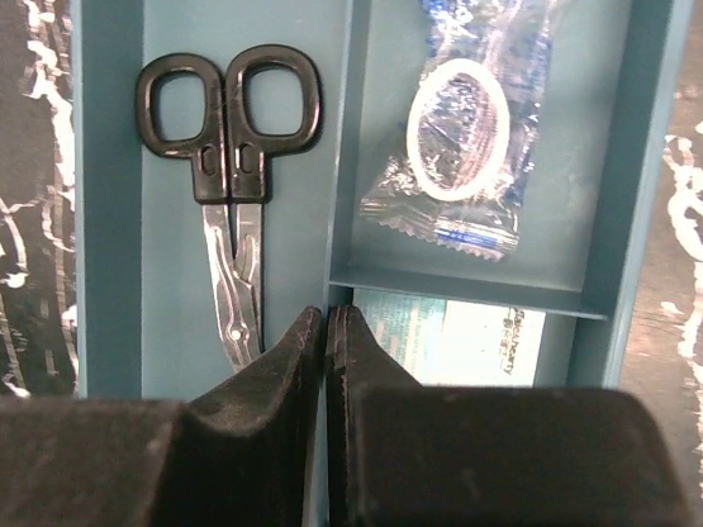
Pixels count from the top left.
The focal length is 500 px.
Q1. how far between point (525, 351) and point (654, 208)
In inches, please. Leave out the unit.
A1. 2.2

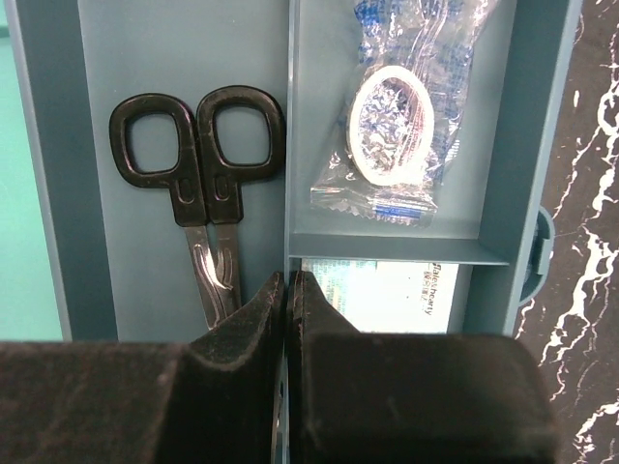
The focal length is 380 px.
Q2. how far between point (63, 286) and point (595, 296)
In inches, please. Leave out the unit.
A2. 13.1

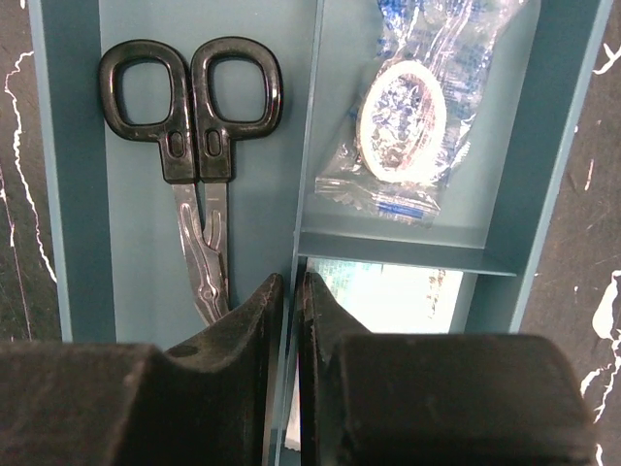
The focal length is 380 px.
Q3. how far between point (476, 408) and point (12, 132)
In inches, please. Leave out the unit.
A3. 6.6

